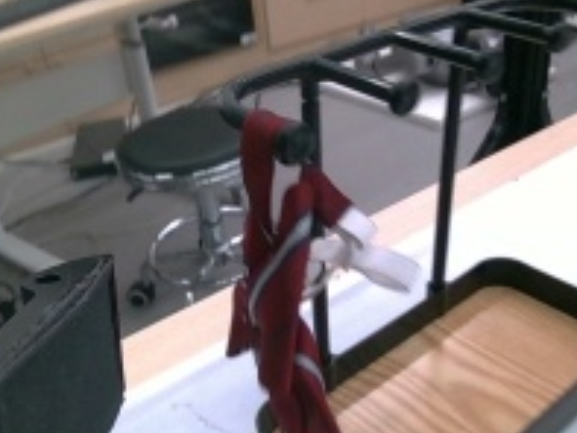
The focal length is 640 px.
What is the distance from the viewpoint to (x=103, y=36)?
1898 millimetres

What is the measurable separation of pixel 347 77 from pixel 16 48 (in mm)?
1172

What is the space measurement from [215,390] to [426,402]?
119 mm

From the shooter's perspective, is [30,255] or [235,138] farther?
[30,255]

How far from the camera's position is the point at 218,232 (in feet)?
4.795

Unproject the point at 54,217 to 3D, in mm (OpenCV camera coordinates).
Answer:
(-728, 7, 1981)

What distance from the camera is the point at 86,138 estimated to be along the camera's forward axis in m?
2.459

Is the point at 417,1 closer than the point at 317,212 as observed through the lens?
No

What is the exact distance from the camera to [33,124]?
1821 mm

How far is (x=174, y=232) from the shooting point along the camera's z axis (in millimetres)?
1809

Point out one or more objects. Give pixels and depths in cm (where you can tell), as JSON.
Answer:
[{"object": "striped bow tie", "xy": [297, 364]}, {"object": "tray", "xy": [473, 387], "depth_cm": 32.7}]

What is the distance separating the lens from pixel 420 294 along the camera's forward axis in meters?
0.411

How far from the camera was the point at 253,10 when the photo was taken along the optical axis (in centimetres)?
303.3

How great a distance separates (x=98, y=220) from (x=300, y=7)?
167.4 cm

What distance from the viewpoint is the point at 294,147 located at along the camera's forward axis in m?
0.184

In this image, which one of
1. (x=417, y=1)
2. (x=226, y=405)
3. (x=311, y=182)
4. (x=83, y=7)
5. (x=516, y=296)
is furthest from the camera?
(x=417, y=1)

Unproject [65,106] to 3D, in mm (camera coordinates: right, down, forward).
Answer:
(-650, -318, 1884)

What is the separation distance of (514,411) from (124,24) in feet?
5.944
